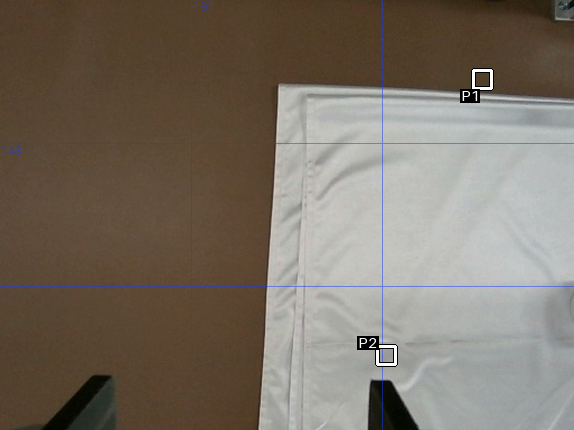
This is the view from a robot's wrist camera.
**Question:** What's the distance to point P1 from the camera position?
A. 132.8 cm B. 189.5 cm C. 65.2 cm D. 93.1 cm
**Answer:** C

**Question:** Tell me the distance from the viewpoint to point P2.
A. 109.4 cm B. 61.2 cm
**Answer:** B

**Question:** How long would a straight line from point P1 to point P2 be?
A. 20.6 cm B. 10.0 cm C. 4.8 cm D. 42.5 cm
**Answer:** D

